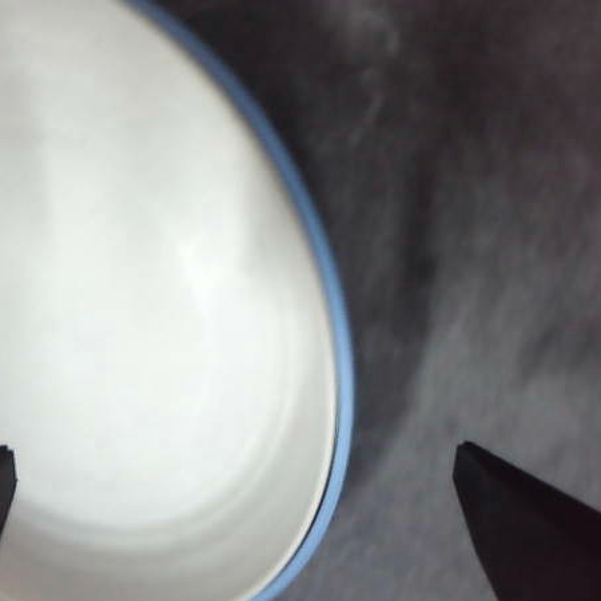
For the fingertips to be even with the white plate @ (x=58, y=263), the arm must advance 0.085 meters.
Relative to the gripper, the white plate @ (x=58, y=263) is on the left.
